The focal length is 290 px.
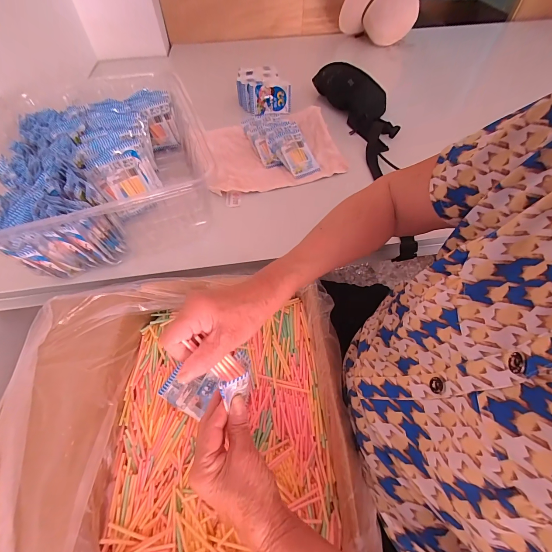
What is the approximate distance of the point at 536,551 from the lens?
17.3cm

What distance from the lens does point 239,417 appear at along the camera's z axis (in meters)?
0.30

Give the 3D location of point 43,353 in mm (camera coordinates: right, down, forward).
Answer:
(-299, 100, 368)

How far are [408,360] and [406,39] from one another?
1294 mm

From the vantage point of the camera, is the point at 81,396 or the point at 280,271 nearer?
the point at 280,271

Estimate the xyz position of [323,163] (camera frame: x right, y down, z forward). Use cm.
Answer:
(10.7, -25.4, 64.2)

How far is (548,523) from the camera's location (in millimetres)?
165

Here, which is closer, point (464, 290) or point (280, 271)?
point (464, 290)

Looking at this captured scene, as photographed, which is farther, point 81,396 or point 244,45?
point 244,45

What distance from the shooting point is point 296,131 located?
2.072 feet

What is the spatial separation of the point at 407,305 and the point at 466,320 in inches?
3.63

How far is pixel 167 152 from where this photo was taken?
2.212ft

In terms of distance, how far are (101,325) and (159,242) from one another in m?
0.17

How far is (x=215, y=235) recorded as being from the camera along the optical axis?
53.3 cm

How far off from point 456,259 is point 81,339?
45.0 centimetres

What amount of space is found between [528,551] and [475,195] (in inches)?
10.24

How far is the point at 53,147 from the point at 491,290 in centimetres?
67.8

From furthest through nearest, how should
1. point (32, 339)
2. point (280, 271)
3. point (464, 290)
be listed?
point (32, 339)
point (280, 271)
point (464, 290)

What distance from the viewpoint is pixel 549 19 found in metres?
1.20

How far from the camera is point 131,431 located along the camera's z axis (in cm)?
36.5

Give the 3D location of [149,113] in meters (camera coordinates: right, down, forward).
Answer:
(-0.268, -0.343, 0.604)

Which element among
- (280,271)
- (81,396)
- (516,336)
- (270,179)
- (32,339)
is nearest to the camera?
(516,336)

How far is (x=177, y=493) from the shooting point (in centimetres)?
35.0
